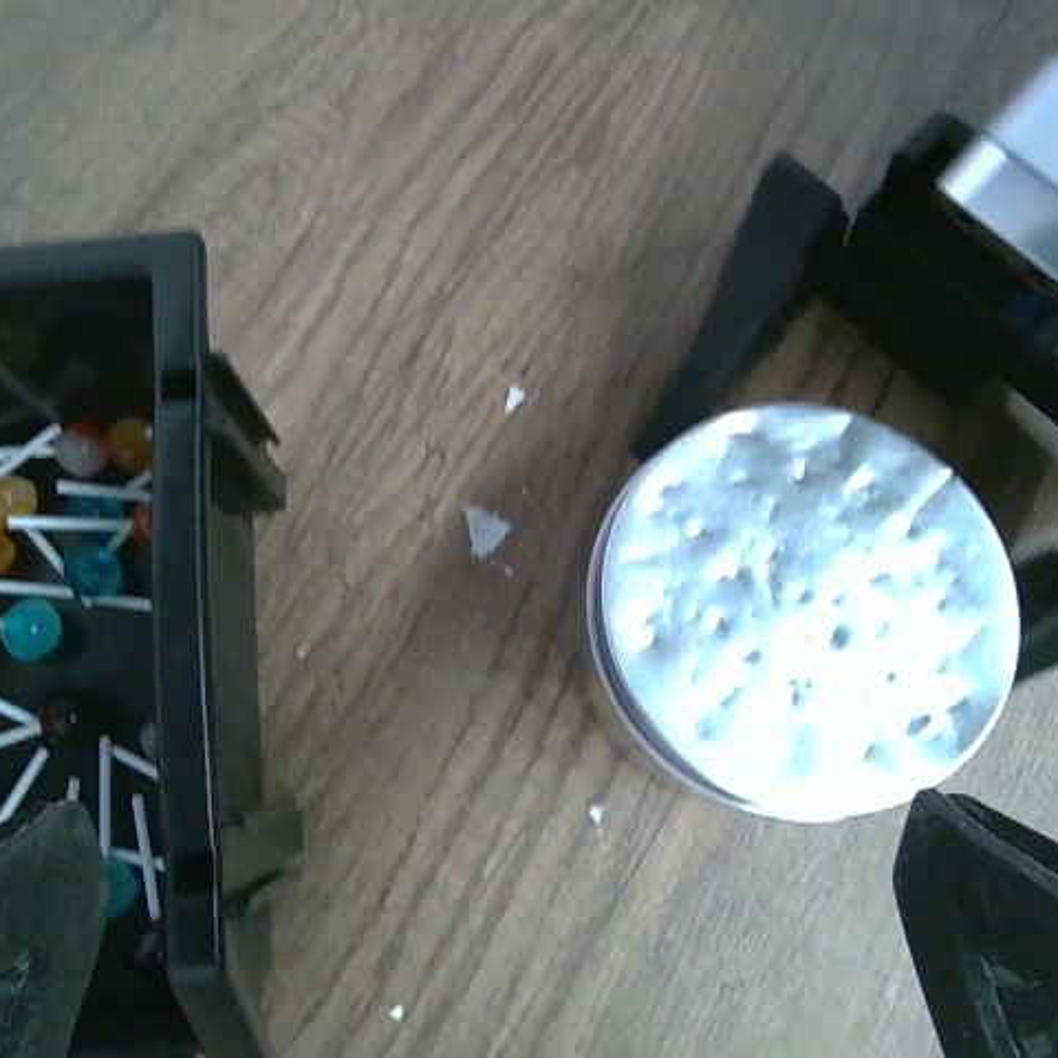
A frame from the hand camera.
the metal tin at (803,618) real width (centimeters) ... 8
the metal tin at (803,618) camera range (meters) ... 0.17
